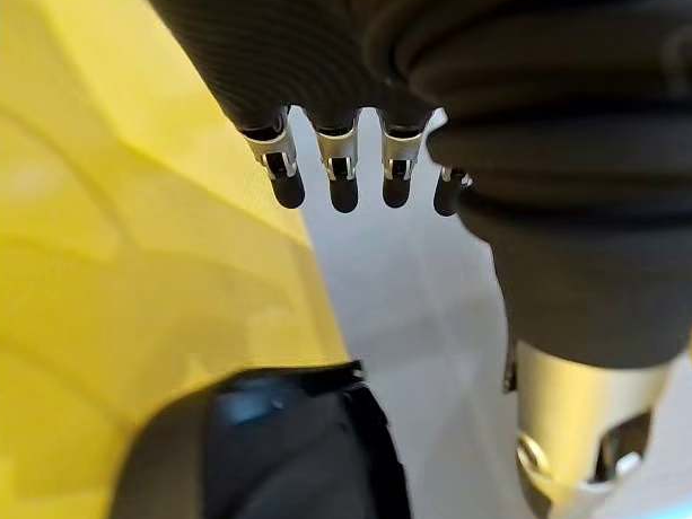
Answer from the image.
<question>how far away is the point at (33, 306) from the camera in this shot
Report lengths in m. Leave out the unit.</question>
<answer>0.116</answer>
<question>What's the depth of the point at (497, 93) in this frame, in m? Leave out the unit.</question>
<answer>0.053</answer>
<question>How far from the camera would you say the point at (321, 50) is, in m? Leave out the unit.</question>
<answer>0.078</answer>
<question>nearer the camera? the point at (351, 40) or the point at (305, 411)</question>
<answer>point at (351, 40)</answer>
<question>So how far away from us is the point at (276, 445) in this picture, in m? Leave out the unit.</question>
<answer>0.158</answer>
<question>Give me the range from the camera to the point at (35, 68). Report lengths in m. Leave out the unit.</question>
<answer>0.154</answer>
